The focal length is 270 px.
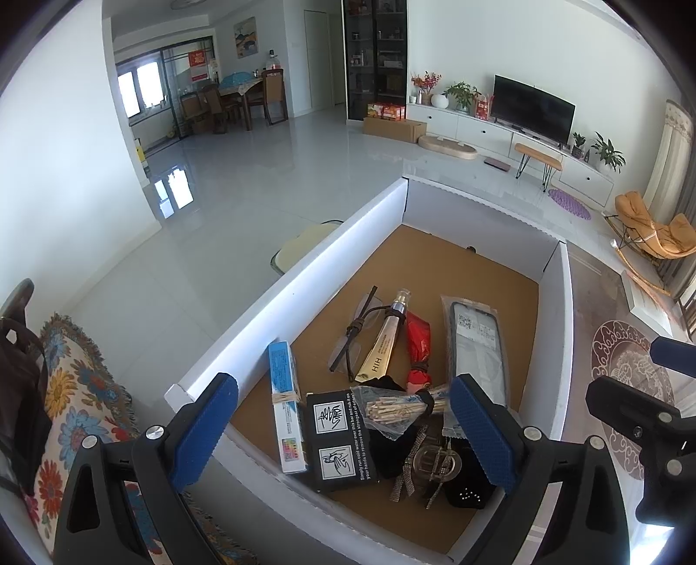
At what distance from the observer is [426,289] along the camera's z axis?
0.399 metres

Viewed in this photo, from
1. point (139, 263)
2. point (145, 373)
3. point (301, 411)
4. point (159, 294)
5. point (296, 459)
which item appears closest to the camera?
point (296, 459)

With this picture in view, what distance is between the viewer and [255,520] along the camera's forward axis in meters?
0.579

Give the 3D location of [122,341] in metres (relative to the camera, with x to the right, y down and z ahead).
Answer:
(-1.064, 0.199, 0.983)

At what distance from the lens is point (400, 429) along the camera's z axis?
0.209 meters

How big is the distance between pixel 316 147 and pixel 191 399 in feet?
9.008

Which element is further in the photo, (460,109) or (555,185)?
(460,109)

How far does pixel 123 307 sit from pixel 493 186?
9.043ft

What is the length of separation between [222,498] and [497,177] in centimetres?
282.1

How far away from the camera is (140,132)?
122.26 inches

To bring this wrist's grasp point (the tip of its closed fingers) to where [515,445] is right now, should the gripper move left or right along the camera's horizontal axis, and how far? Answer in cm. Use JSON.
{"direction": "right", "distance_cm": 5.1}

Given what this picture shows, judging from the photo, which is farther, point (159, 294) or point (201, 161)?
point (201, 161)

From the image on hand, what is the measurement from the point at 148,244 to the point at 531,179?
3401mm

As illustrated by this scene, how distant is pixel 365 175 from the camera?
1.893 m

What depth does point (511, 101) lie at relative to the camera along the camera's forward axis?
1740 millimetres

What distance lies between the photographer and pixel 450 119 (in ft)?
7.258

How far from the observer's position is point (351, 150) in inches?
90.44

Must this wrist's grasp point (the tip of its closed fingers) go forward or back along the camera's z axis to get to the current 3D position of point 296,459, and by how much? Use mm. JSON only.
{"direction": "forward", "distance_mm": 92}

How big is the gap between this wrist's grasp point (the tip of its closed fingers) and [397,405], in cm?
13.4

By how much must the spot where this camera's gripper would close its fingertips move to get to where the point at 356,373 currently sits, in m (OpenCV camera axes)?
(0.020, 0.053, 0.187)

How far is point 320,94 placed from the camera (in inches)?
140.96

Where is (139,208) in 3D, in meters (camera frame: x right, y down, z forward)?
(-1.341, -0.615, 1.343)

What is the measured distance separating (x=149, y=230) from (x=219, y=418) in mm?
1980

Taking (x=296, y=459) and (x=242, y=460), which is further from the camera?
(x=296, y=459)

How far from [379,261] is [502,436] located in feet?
1.301

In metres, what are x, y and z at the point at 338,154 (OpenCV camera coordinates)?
(-0.018, -1.347, 2.218)

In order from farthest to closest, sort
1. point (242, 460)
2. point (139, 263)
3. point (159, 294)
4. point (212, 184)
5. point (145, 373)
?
point (212, 184) > point (139, 263) > point (159, 294) > point (145, 373) > point (242, 460)
